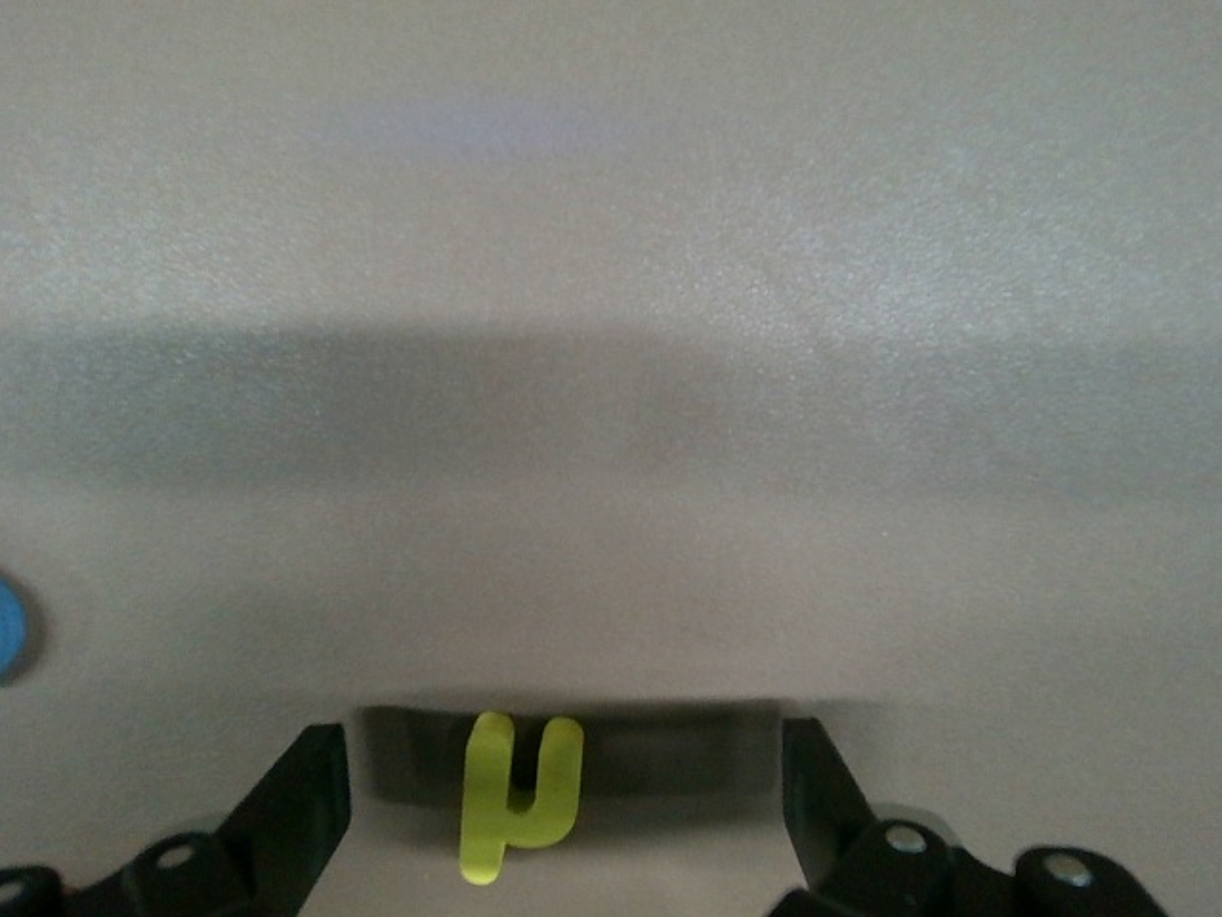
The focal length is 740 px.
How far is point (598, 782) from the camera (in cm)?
15.4
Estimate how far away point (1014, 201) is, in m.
0.137
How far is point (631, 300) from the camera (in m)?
0.140
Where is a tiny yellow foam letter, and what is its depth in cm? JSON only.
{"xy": [503, 816], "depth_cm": 14.5}
